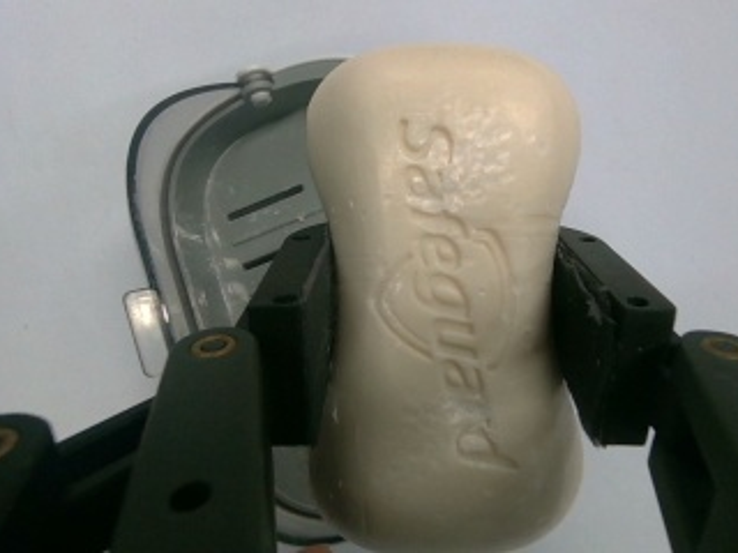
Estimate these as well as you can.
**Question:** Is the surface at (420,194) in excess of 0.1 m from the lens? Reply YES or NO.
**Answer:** NO

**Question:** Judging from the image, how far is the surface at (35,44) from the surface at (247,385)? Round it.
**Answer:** Looks like 0.19 m.

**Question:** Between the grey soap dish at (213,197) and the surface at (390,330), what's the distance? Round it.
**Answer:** roughly 0.10 m

